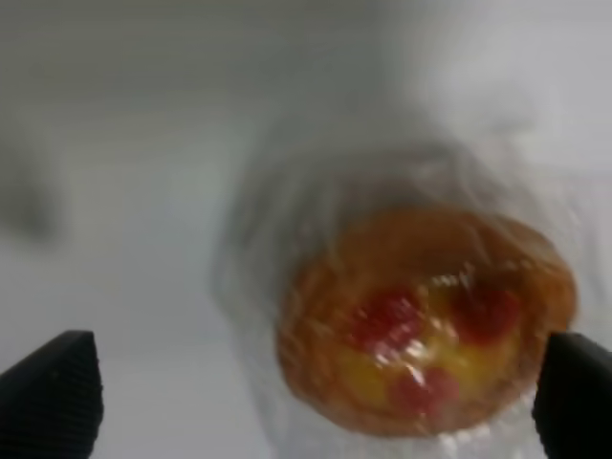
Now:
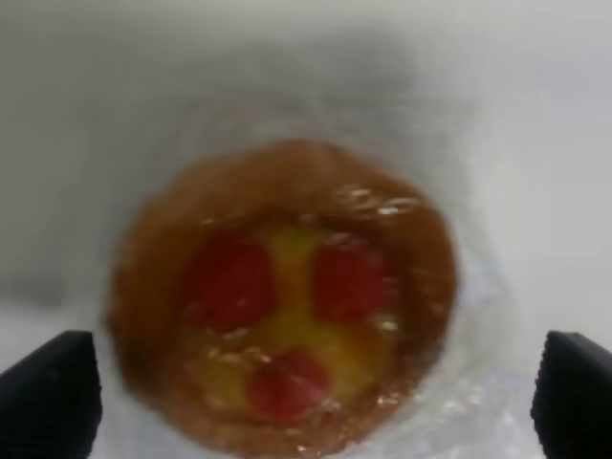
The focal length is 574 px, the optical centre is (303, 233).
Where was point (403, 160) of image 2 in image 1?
[530, 192]
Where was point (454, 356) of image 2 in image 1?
hidden
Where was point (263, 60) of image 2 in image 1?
[412, 114]
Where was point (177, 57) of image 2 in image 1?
[335, 116]
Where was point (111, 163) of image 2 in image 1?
[272, 206]
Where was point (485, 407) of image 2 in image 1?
hidden
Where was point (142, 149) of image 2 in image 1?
[299, 193]
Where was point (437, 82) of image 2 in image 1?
[571, 125]
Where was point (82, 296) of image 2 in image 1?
[243, 310]
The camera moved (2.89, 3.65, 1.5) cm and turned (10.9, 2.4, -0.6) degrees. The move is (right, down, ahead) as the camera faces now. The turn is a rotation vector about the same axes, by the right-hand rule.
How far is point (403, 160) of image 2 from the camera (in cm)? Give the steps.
Same point in image 1: (530, 192)
Lens distortion: small
Corrected for the turn = (530, 192) rotated by (-10.9, -2.4, 0.6) degrees = (503, 304)
Parallax in y = 304 - 160 = 144 px
Pixels from centre = 304 - 233 = 71 px
Depth = (focal length · move down - pixels from centre · move ahead) / parallax = (574 · 3.65 - 71 · 1.5) / 144 = (2095.1 - 106.5) / 144 = 1988.6 / 144 = 13.8 cm
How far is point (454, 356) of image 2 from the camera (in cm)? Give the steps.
Same point in image 1: hidden, so can't triangulate
Depth ≈ 15.8 cm
